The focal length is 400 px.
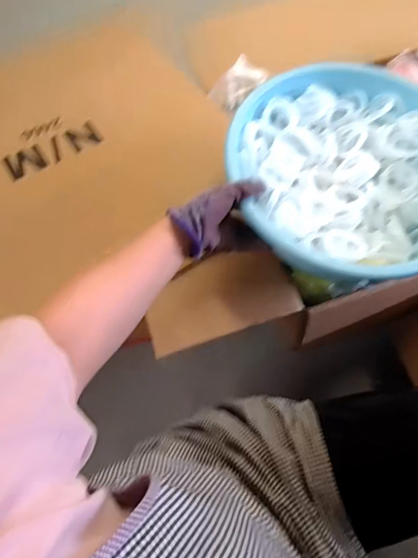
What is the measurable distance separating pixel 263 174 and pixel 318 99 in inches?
6.66

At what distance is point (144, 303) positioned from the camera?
446 mm

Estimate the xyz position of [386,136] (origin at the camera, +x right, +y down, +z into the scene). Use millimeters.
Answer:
(275, -220, 583)

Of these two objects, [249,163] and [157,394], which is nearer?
[249,163]

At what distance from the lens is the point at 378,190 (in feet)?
1.908

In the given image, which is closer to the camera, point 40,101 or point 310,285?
point 310,285

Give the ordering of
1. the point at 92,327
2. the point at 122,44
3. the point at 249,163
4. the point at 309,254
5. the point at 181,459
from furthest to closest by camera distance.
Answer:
the point at 122,44
the point at 249,163
the point at 309,254
the point at 181,459
the point at 92,327

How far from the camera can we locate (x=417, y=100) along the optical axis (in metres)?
0.570

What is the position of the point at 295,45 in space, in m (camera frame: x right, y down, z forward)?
(0.356, -0.963, 1.550)

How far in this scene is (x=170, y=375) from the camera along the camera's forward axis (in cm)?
84.8

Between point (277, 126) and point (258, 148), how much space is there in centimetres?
8.0

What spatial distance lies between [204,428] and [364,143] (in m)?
0.476

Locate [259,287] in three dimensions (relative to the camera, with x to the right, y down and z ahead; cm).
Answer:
(8.1, 1.2, 62.7)

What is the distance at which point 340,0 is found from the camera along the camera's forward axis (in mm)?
1457

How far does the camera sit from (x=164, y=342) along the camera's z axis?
56.9 cm

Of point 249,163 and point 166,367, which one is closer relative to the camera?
point 249,163

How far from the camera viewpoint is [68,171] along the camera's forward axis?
68.6 centimetres

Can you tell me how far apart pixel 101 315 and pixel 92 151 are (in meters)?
0.408

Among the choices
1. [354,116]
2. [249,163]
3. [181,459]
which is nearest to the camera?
[181,459]

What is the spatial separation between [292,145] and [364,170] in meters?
0.115

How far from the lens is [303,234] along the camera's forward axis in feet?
1.817

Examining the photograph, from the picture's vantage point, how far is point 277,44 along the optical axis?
1.555 metres

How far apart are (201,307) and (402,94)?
0.452 metres
